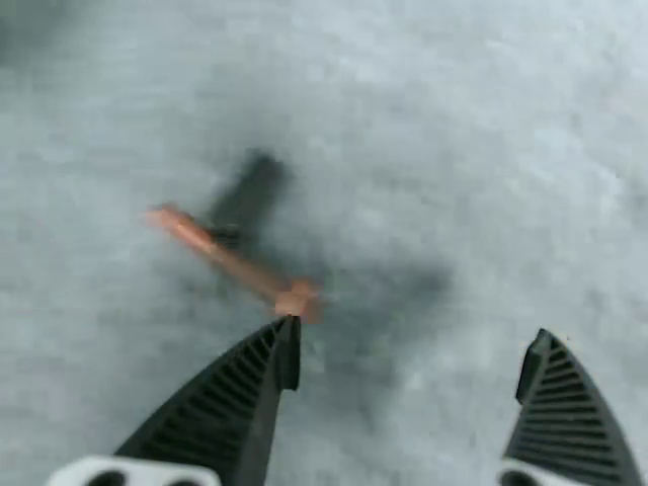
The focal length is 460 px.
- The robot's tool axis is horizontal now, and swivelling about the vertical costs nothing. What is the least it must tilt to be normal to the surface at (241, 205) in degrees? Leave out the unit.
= 85
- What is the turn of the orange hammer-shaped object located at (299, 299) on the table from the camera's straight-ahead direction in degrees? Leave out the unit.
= 55
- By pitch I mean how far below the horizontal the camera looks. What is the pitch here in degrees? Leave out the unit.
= 66
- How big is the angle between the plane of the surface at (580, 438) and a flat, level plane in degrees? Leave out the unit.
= 49
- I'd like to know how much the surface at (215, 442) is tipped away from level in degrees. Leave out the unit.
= 51
